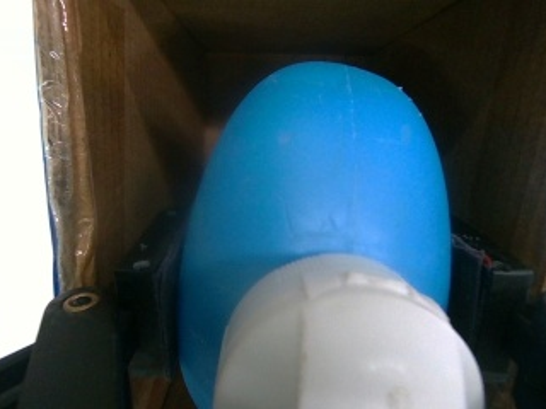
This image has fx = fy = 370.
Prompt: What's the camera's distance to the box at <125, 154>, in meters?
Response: 0.080 meters

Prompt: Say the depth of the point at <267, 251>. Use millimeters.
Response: 64 millimeters

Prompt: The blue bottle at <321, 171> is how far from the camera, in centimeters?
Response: 6.5 centimeters

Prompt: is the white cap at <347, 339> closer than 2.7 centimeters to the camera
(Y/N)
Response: N

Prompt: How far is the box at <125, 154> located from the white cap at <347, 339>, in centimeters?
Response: 5.9 centimeters

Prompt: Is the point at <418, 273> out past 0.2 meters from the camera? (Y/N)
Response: N

